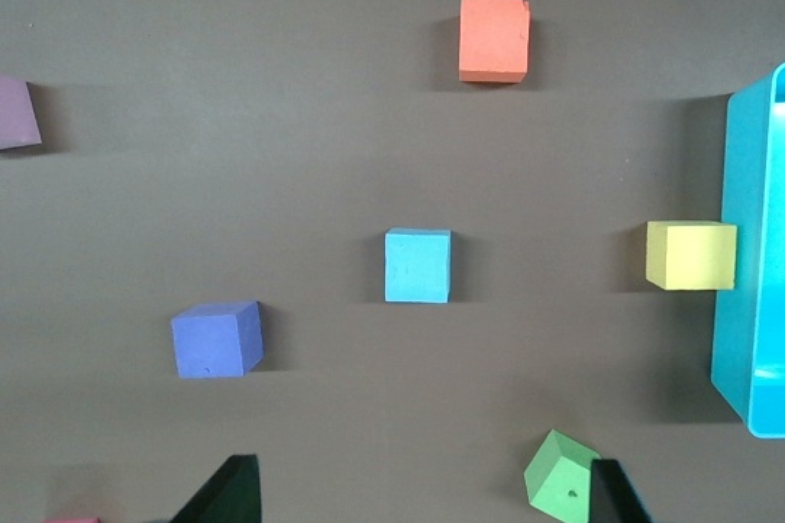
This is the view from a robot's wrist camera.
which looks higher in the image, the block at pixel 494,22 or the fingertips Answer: the block at pixel 494,22
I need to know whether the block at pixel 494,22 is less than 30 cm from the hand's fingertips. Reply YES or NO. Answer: NO
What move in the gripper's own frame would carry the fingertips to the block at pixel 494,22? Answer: right by 3.8 cm; up by 23.1 cm; forward by 34.3 cm
